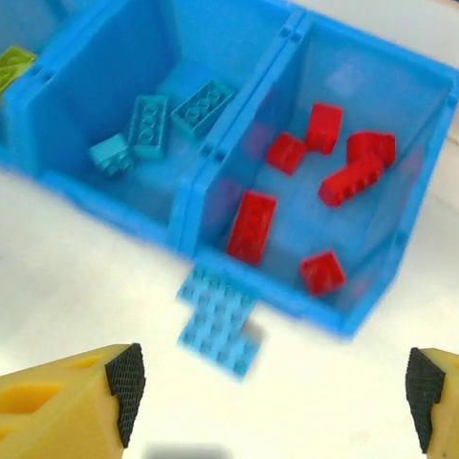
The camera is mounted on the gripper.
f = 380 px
Input: If the image is rotated 180 degrees, which side of the blue lego located at column 150, row 119 does the red lego located at column 256, row 210 end up on: left or right?
(1) right
(2) left
Output: 2
Input: With x counting up from the image's left edge, would assigning the red lego located at column 256, row 210's x to the blue lego located at column 150, row 119 by mistake give an x that is too large or too small?
(1) too small
(2) too large
Output: 2
